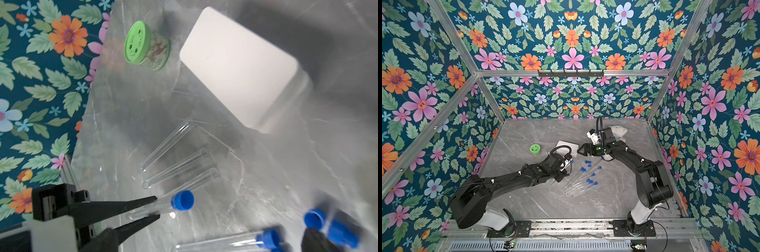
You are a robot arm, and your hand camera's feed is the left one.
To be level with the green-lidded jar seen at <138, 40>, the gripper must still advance 297 mm.
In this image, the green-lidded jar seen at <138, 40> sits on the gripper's left.
